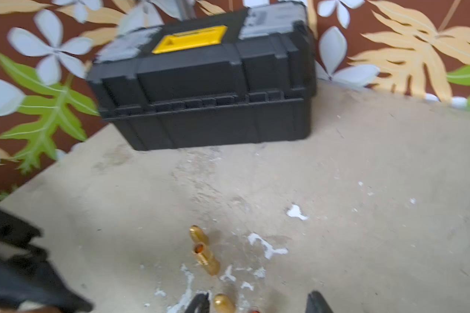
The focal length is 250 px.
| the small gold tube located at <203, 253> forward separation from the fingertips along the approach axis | 16.6 centimeters |
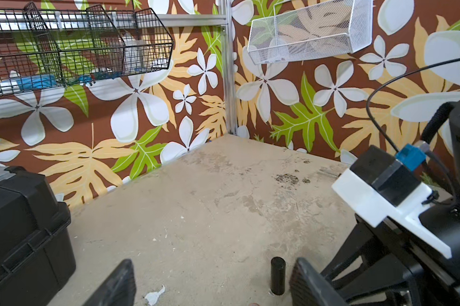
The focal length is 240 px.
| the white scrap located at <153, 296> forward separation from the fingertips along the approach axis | 15.0 centimeters |
